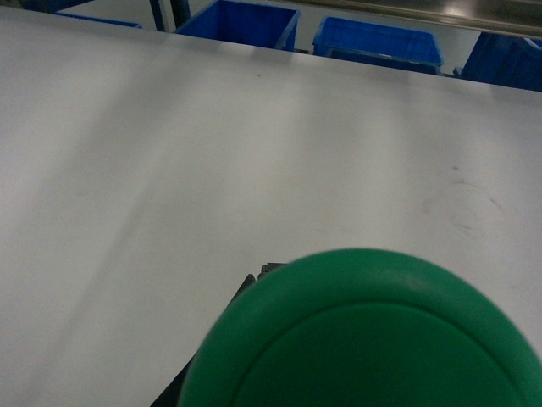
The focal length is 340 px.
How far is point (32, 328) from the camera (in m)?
0.23
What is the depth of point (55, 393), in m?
0.21
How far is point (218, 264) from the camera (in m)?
0.27
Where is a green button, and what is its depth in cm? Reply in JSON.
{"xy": [364, 338], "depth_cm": 6.2}
